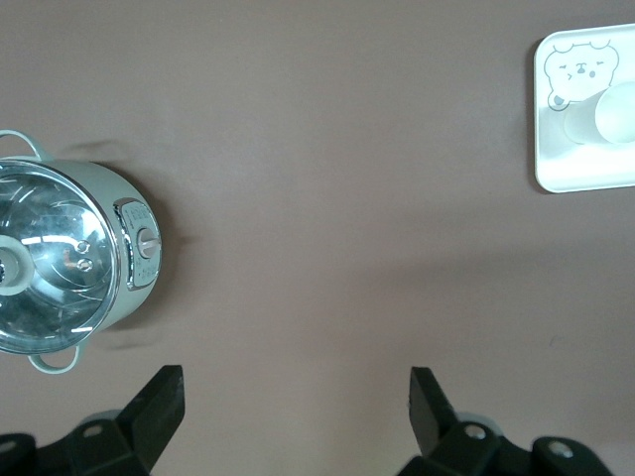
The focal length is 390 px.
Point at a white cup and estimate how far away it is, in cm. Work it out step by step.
Location: (602, 119)
Endpoints: (599, 92), (599, 143)
Size in pixels = 143 - 92 = 51 px
Real size ~ 6.2 cm
Depth = focal length * real size / size in pixels = 390 * 6.2 / 51 = 47.4 cm
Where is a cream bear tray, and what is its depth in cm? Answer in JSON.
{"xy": [578, 63], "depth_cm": 53.9}
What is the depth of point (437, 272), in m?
0.589
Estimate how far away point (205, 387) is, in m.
0.626
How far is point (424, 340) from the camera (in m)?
0.605
